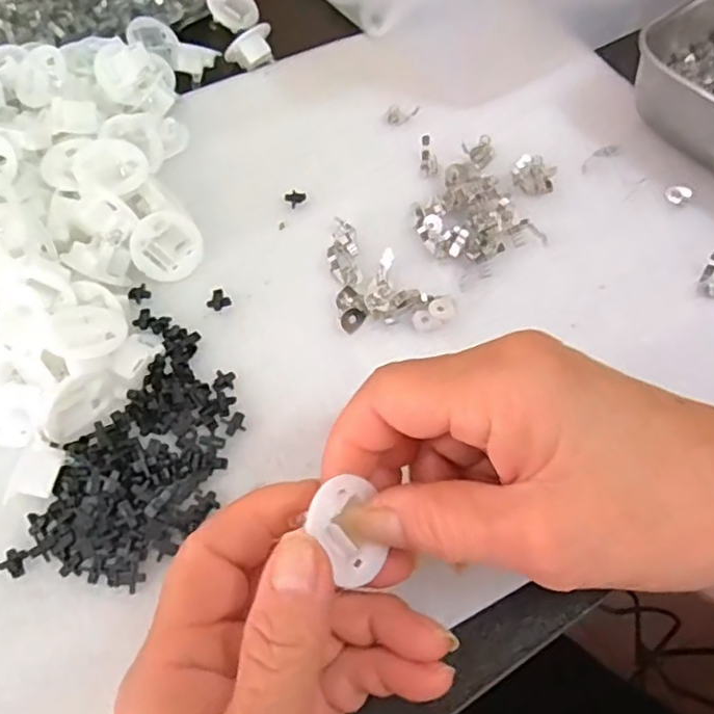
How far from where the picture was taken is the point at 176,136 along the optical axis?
0.36 m

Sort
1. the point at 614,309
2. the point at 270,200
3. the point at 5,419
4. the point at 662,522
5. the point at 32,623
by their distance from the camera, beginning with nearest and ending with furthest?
the point at 662,522 < the point at 32,623 < the point at 5,419 < the point at 614,309 < the point at 270,200

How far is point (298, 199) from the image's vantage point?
1.098ft

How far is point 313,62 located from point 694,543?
1.110 ft

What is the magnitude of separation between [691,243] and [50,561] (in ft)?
1.03

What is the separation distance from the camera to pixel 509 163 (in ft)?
1.12

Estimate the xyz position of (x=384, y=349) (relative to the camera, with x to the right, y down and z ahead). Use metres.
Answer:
(0.012, -0.003, 0.292)

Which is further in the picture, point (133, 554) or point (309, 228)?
point (309, 228)

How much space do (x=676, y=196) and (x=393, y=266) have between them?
14.8 centimetres

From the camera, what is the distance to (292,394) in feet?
0.93

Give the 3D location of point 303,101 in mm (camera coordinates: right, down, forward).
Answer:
(-31, -149, 377)

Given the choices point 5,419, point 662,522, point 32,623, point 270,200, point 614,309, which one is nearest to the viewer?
point 662,522

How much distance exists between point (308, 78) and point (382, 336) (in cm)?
18.5

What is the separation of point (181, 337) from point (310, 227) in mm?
86

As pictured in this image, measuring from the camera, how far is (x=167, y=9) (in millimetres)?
412

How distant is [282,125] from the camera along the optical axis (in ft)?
1.21

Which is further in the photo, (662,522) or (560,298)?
(560,298)

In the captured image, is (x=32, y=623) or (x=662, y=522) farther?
(x=32, y=623)

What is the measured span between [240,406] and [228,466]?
0.03 m

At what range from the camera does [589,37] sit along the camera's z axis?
39.4 centimetres

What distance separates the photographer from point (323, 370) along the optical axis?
28.8 cm

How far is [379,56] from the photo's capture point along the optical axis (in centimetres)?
38.3

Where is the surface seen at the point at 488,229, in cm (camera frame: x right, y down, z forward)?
(6.5, -6.3, 32.0)
